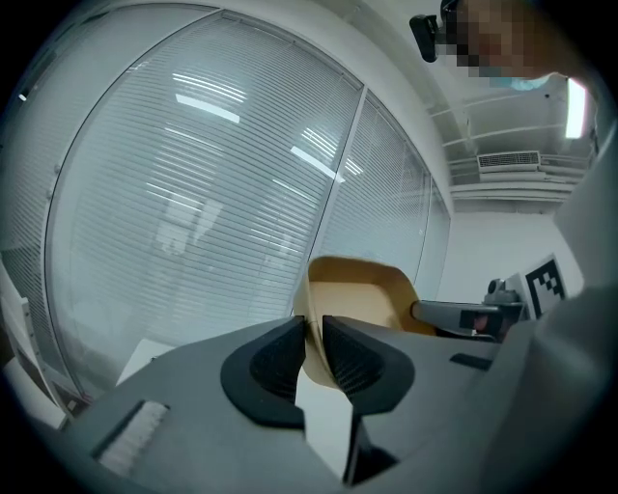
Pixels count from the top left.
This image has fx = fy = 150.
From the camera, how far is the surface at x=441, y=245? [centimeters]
I'd say 147.4 cm.
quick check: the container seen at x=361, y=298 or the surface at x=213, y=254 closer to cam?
The closer one is the container seen at x=361, y=298.
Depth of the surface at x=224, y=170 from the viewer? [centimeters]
That's 39.0 cm.
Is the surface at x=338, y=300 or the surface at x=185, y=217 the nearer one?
The surface at x=338, y=300 is nearer the lens.
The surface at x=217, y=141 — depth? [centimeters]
36.3 cm.
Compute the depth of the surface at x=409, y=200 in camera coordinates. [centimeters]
94.7 cm from the camera.
